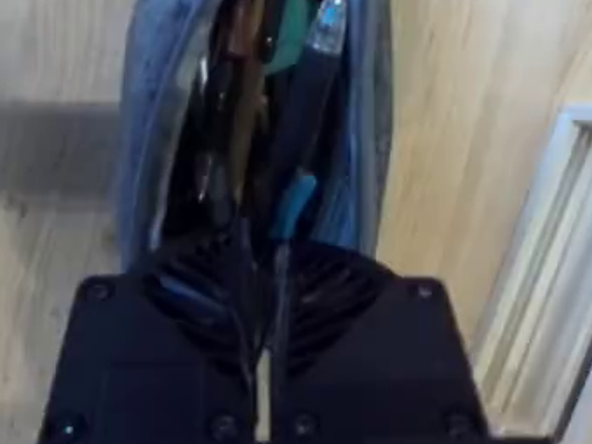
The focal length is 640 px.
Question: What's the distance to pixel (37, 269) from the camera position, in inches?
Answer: 11.0 inches

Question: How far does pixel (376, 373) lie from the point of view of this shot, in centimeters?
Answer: 12.5 centimeters

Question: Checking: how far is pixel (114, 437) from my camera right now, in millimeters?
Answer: 109 millimeters

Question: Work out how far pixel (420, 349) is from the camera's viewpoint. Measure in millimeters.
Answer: 131 millimeters

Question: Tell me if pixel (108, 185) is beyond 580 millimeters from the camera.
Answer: No

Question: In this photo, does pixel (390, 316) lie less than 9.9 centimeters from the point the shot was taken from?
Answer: No

